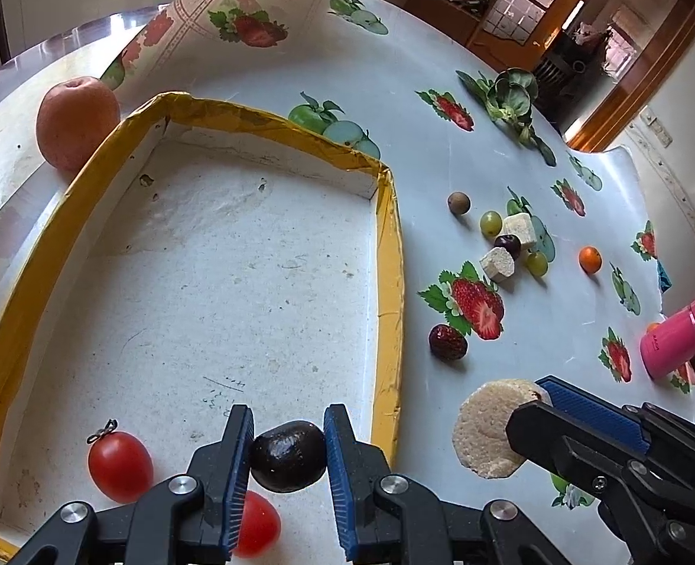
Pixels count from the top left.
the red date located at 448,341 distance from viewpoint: 9.3 in
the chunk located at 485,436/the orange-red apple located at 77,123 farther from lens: the orange-red apple
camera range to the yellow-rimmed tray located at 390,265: 8.9 in
